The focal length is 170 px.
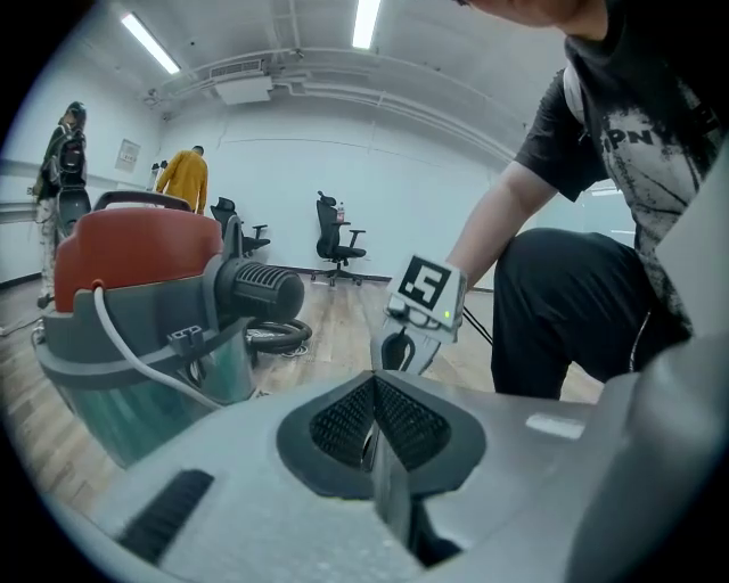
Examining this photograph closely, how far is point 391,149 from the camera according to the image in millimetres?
2346

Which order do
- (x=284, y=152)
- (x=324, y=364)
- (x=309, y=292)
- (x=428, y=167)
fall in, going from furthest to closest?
(x=428, y=167)
(x=284, y=152)
(x=309, y=292)
(x=324, y=364)

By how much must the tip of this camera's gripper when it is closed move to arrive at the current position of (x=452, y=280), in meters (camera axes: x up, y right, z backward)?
(0.063, 0.082, -0.070)

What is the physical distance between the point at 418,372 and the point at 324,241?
2002mm

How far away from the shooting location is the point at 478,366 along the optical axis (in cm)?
67.9

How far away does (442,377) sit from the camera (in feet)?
1.949

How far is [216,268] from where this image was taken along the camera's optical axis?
0.134 meters

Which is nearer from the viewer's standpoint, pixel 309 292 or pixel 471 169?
pixel 309 292

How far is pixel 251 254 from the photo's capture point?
2.079m

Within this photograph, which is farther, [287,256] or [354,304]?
[287,256]

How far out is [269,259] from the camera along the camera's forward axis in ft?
7.786

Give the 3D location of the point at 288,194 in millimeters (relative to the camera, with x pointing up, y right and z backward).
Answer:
(1414, -1218, -2225)

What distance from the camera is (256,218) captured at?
2201 mm

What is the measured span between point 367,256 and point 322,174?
56.74 inches

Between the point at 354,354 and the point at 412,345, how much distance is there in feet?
1.738

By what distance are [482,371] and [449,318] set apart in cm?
69.0

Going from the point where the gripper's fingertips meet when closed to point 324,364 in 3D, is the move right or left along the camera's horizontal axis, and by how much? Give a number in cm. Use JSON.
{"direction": "left", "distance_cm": 18.0}

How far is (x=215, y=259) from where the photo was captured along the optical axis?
0.466ft

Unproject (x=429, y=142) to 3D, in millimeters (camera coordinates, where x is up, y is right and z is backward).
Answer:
(2601, 1047, -2418)

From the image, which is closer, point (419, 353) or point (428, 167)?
point (419, 353)

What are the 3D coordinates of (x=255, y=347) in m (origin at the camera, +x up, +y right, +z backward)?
(-0.201, -0.393, -0.507)

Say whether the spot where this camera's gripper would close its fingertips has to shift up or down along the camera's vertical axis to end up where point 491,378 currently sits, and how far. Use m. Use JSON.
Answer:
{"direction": "down", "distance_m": 0.324}

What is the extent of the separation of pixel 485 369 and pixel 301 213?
2.722 metres

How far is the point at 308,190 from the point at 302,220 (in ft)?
1.504

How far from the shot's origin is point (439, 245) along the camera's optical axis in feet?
9.329

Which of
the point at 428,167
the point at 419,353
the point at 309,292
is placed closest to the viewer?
the point at 419,353

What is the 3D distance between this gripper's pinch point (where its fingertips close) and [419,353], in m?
0.117
